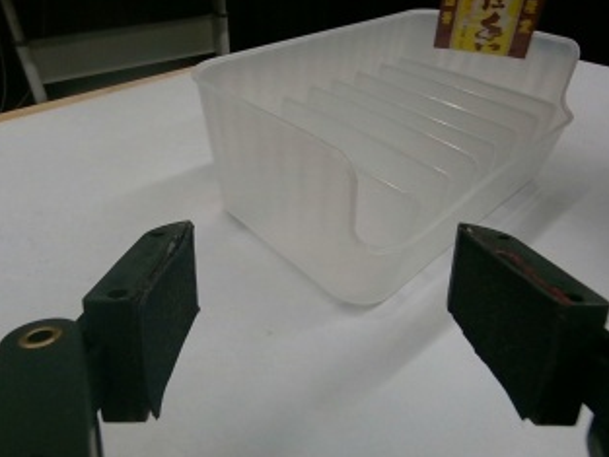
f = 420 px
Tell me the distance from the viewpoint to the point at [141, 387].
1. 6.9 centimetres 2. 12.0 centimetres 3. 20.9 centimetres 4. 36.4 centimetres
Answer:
1
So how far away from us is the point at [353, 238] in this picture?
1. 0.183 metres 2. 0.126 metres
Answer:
1
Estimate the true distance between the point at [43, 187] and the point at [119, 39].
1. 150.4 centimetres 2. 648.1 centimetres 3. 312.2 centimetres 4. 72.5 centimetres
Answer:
1
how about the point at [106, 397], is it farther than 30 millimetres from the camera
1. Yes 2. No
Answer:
1
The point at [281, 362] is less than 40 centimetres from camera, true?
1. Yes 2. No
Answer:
1
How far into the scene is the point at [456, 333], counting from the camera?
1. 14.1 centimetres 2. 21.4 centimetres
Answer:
2
